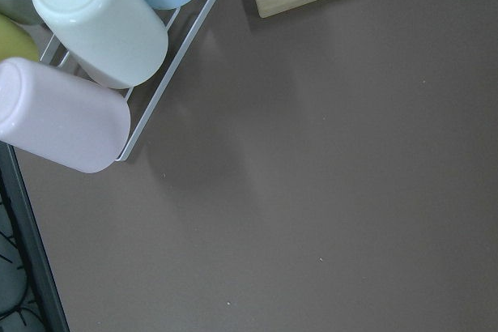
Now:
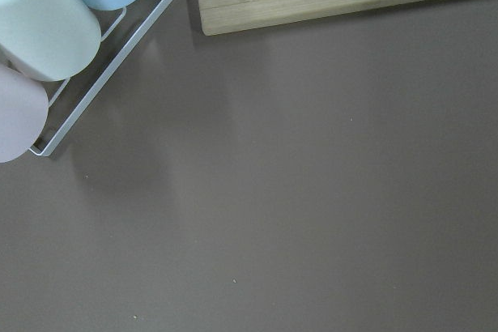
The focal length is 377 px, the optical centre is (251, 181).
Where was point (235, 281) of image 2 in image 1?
[321, 260]
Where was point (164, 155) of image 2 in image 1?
[236, 144]
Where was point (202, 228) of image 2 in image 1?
[282, 212]
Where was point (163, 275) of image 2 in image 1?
[249, 261]
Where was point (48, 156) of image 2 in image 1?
[125, 160]
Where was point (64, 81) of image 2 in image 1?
[130, 85]
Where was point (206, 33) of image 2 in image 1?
[262, 16]
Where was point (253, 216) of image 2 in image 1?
[331, 194]
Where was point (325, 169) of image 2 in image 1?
[402, 137]
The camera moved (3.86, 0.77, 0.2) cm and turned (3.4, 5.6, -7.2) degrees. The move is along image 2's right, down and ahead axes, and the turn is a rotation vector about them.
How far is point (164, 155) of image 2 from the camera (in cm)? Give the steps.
Match in image 1: (236, 144)
Lens distortion: small
With the camera's turn undone = (236, 144) rotated by (-3.4, -5.6, 7.2) degrees = (202, 162)
Shift in x = 202 - 164 = 38 px
Pixels from centre = 202 - 251 = -49 px
Depth = (focal length × move right - pixels from centre × move ahead) / shift = (377 × 3.86 - (-49) × 0.2) / 38 = (1455.22 - (-9.8)) / 38 = 1465.02 / 38 = 38.6 cm
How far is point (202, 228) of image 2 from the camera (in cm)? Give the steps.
Match in image 1: (282, 212)
Lens distortion: small
With the camera's turn undone = (282, 212) rotated by (-3.4, -5.6, 7.2) degrees = (240, 236)
Shift in x = 240 - 202 = 38 px
Pixels from centre = 240 - 251 = -11 px
Depth = (focal length × move right - pixels from centre × move ahead) / shift = (377 × 3.86 - (-11) × 0.2) / 38 = (1455.22 - (-2.2)) / 38 = 1457.42 / 38 = 38.4 cm
